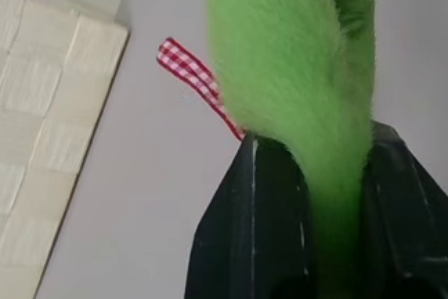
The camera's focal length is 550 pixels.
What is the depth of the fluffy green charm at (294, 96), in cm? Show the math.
True size: about 2.1 cm
Edge pixels: (223, 96), (371, 96)
Apparent size = 371 - 223 = 148 px
Distance from the camera = focal length * true size / apparent size = 550 * 2.1 / 148 = 7.8 cm
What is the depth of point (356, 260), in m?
0.07
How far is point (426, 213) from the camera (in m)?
0.07
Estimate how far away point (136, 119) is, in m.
0.32
